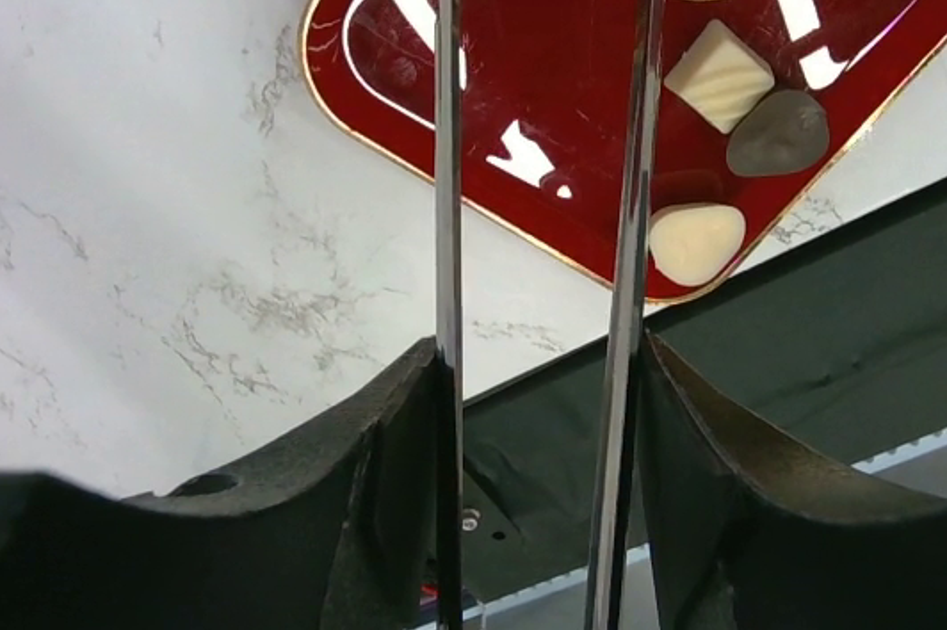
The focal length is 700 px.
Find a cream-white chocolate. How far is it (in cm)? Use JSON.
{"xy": [718, 77], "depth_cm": 22.1}
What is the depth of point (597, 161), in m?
0.251
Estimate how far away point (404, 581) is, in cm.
10.4
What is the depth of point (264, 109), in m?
0.244
